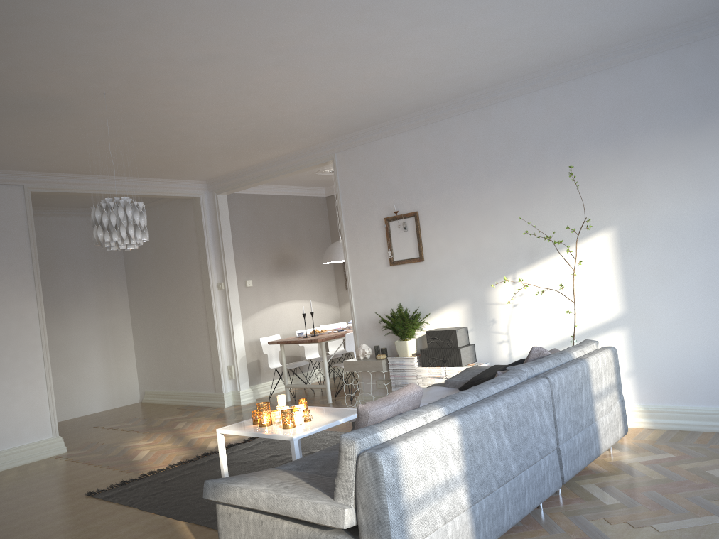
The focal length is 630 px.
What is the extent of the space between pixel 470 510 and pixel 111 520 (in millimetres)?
2502

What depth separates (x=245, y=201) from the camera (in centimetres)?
832

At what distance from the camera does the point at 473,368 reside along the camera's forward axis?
482cm

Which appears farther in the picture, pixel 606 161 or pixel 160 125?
pixel 160 125

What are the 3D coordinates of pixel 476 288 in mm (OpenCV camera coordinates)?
(1022, 168, 5508)

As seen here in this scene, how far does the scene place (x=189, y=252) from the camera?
801 cm

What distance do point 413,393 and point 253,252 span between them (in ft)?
18.9

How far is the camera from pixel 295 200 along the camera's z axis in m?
9.01

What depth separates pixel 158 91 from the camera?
434cm

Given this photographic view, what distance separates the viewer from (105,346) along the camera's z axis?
8709mm

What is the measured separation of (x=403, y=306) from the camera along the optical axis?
603 centimetres

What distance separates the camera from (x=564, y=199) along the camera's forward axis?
4955 mm

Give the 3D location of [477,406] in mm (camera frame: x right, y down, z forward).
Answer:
(536, 626, 2866)

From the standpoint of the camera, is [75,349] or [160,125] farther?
[75,349]

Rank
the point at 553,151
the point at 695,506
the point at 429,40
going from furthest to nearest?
the point at 553,151, the point at 429,40, the point at 695,506

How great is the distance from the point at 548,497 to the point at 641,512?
45cm

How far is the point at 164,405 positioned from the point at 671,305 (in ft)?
21.0

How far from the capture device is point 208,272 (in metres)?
7.76

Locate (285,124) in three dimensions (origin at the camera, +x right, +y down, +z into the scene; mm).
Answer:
(-656, -1280, 5588)

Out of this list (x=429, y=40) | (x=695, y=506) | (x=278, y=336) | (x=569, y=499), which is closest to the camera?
(x=695, y=506)

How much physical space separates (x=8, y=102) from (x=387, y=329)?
3504mm

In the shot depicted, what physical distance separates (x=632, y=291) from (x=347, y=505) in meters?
3.16

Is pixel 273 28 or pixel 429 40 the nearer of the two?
pixel 273 28
